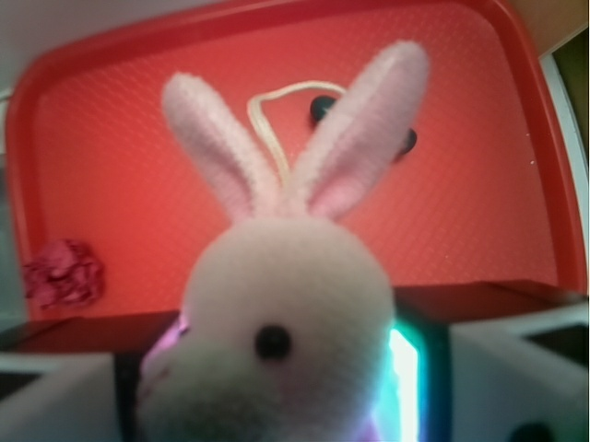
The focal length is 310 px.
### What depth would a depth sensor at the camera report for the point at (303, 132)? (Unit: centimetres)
Roughly 22.1 cm.

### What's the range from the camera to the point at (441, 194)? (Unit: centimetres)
Roughly 21.7 cm.

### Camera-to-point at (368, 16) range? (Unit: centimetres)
Roughly 22.3 cm.

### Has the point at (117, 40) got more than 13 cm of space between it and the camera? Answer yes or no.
Yes.

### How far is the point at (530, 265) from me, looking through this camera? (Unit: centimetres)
Roughly 21.3 cm.

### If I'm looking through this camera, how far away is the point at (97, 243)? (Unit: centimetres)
Roughly 22.4 cm.

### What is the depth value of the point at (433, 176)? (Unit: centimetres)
Roughly 21.8 cm.

